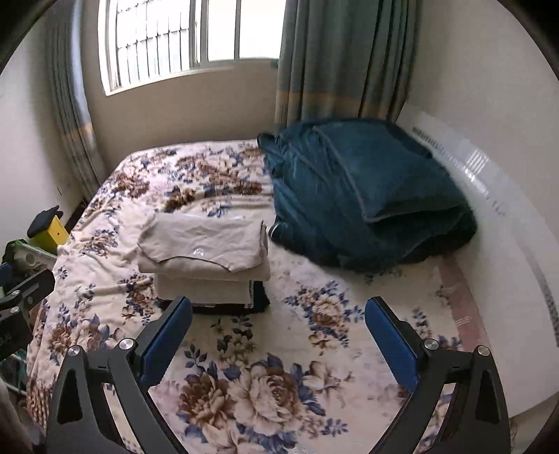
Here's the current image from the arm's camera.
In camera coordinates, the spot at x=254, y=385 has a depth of 0.475 meters.
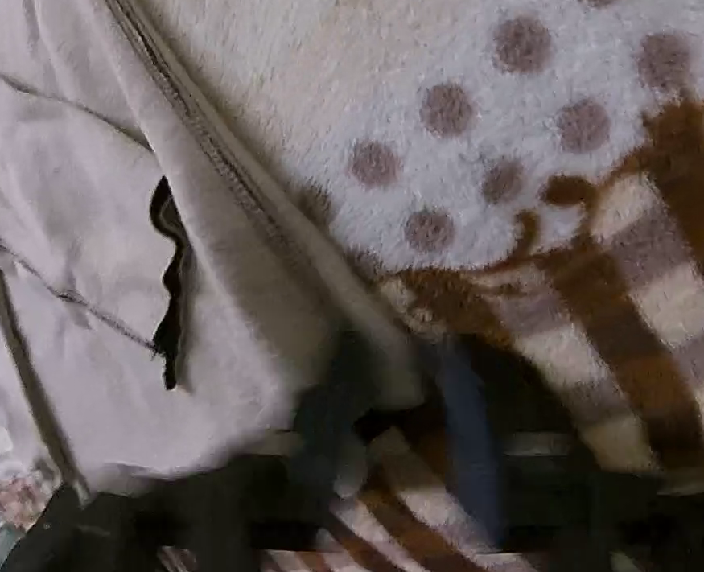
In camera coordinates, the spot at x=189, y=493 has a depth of 0.078 meters.
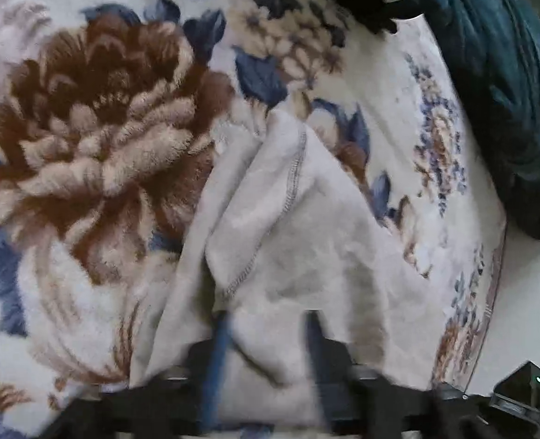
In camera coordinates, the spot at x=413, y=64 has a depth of 0.304 meters.
